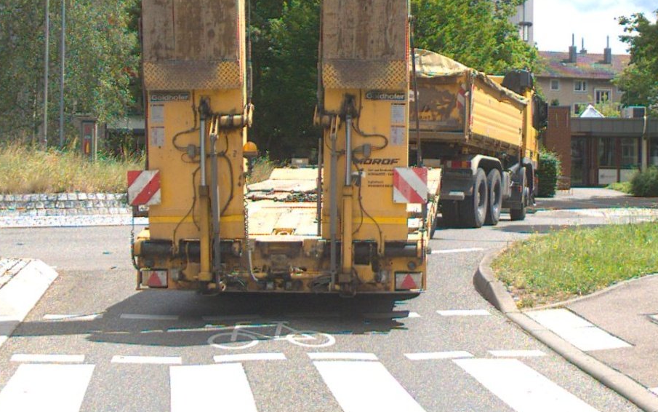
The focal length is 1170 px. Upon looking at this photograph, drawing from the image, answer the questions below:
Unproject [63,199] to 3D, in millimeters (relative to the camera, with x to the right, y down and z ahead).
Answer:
(-4989, -126, 22188)

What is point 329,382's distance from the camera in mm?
7686

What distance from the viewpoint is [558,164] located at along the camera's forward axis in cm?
4832

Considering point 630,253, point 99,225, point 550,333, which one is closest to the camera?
point 550,333

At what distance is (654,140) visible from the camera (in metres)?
67.2

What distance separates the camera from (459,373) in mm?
8138

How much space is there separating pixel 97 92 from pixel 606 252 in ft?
117

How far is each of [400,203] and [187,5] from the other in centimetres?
235

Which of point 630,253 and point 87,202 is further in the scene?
point 87,202

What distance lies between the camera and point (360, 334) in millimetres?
9617

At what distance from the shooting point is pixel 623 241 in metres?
15.6

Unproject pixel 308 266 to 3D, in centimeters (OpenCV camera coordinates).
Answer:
(-17, 49, 1005)

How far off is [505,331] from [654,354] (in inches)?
66.6

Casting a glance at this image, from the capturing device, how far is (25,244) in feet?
57.9

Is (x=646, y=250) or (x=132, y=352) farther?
(x=646, y=250)

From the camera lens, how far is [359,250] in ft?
32.2

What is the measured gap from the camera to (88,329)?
32.1 feet

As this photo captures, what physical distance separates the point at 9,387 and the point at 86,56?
3914 cm

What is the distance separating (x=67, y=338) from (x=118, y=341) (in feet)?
1.42

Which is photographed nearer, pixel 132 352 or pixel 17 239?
pixel 132 352

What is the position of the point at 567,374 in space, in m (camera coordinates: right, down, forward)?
(1.61, 1.08, 8.00)

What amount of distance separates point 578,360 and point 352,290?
2.04 m

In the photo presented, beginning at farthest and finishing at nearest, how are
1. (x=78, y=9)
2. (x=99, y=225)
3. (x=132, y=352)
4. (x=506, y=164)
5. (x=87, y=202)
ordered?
(x=78, y=9)
(x=506, y=164)
(x=87, y=202)
(x=99, y=225)
(x=132, y=352)
